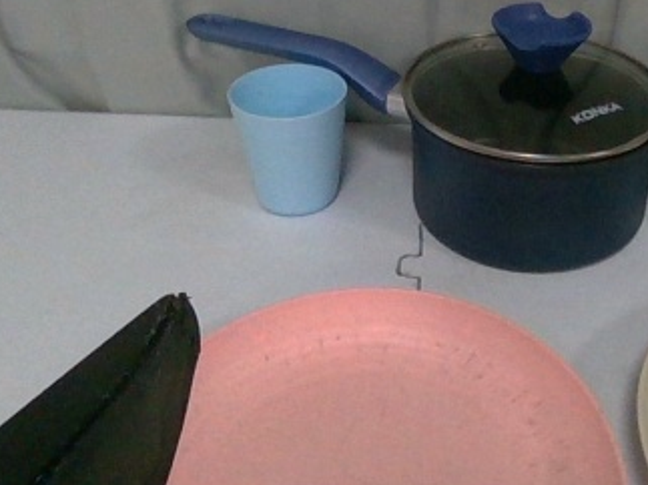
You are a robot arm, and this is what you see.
**How much does the wrist need to advance for the fingertips to be even with the pink plate @ column 384, row 451? Measure in m. Reply in plain English.**
About 0.177 m.

**left or right of the jaws: the pink plate @ column 384, row 451
Reply in plain English.**
Left, no doubt.

**Camera frame question: should the TCP go up or down to point at the pink plate @ column 384, row 451? Reply in plain English.**
Shift down, then it points at the pink plate @ column 384, row 451.

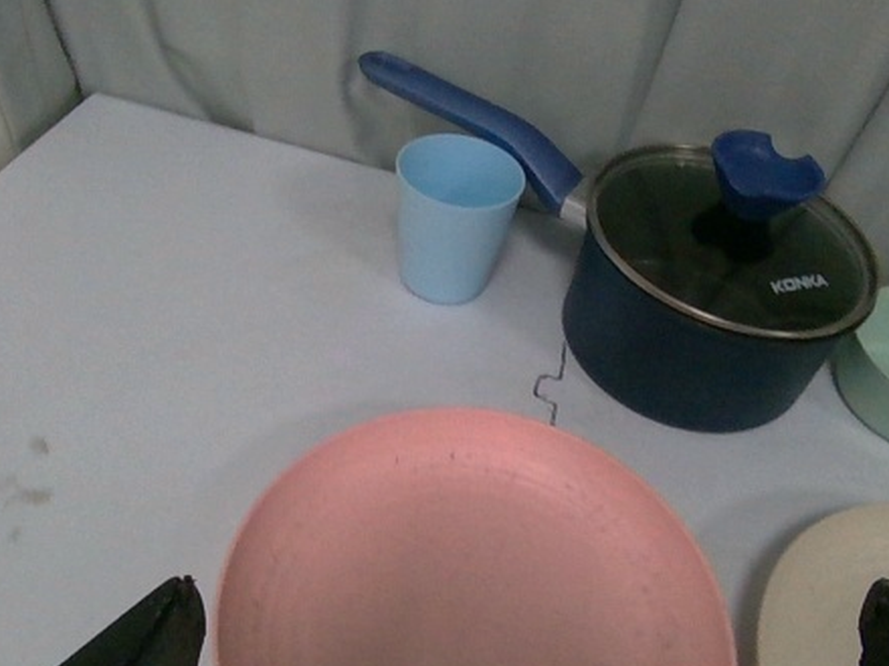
**How much does the wrist need to advance for the fingertips to be even with the pink plate @ column 475, row 638? Measure in m. Reply in plain English.**
About 0.190 m.

**Camera frame question: should the TCP go up or down to point at the pink plate @ column 475, row 638? Reply in plain English.**
Shift down, then it points at the pink plate @ column 475, row 638.

